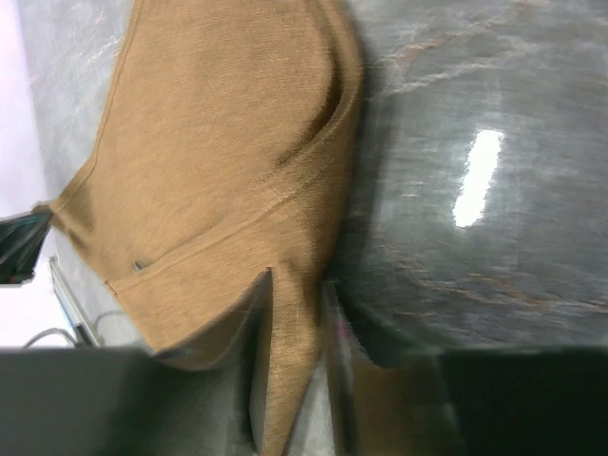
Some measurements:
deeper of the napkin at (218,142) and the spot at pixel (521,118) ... the napkin at (218,142)
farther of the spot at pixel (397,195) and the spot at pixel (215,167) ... the spot at pixel (215,167)
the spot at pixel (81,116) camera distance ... 37 centimetres
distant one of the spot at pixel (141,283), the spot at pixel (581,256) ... the spot at pixel (141,283)
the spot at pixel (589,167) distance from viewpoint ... 8 centimetres
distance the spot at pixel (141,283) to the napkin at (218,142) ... 17 centimetres
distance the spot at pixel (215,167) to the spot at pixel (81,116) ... 27 centimetres
